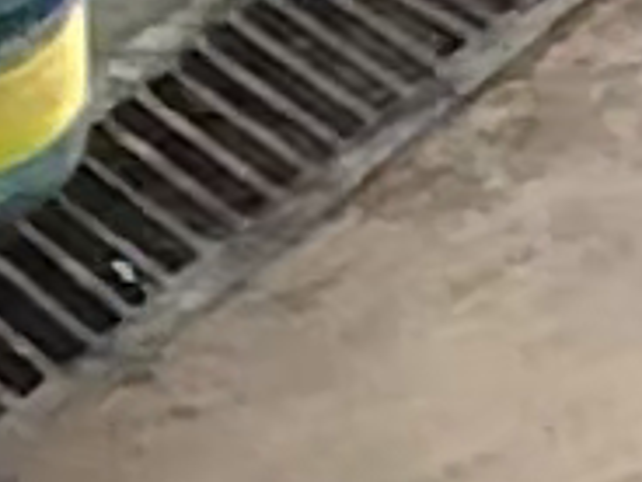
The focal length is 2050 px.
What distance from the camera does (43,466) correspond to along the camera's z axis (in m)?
1.761

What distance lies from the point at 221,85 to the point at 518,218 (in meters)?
0.327

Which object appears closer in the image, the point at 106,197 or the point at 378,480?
the point at 378,480

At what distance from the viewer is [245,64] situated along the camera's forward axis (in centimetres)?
209.1

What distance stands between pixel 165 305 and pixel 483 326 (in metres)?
0.298

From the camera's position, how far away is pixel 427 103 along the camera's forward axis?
207.2 centimetres

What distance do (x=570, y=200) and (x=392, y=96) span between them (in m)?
0.228

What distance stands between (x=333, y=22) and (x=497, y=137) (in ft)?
0.734

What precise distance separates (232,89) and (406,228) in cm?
24.0

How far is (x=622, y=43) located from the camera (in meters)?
2.110

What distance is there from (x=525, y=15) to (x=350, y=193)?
11.13 inches

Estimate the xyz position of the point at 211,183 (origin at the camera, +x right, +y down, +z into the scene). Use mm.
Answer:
(-108, -57, 2013)

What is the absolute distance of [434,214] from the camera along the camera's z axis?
195.3 centimetres

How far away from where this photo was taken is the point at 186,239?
198.9 centimetres

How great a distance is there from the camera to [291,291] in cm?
191.7

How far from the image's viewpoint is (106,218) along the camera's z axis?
6.498ft

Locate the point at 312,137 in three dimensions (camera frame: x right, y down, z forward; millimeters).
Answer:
(-9, -103, 2059)

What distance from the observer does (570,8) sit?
2.138 meters

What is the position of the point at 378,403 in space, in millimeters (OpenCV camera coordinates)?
(49, 141, 1803)
